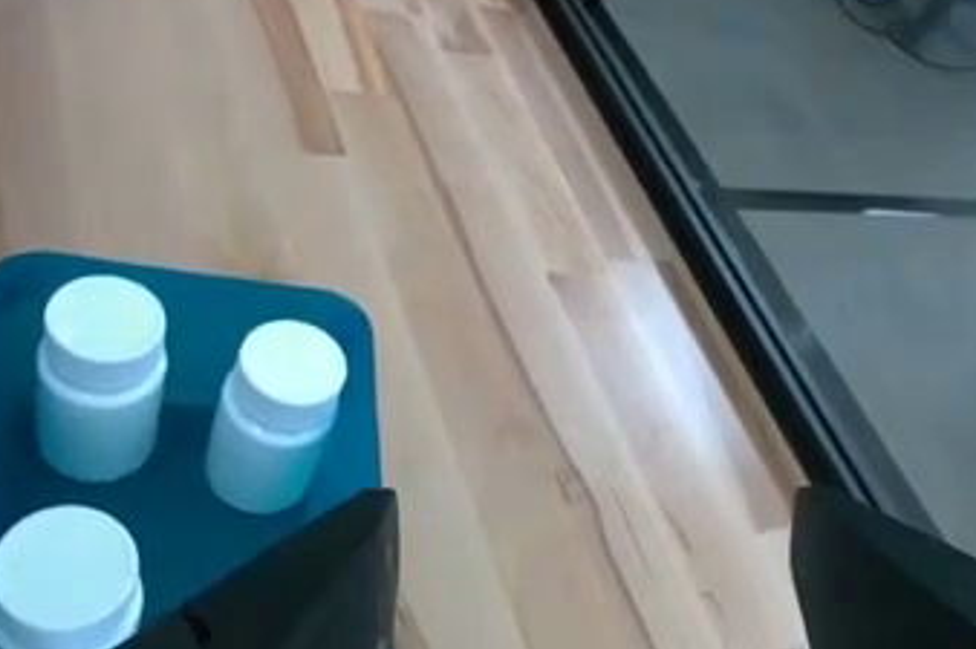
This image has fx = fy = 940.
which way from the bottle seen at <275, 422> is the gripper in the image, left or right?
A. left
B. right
B
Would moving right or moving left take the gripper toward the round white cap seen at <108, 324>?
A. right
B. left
B
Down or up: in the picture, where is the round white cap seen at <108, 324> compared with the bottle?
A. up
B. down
A
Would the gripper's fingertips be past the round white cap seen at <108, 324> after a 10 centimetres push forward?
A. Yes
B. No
B
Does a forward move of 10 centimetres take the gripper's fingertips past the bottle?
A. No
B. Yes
A
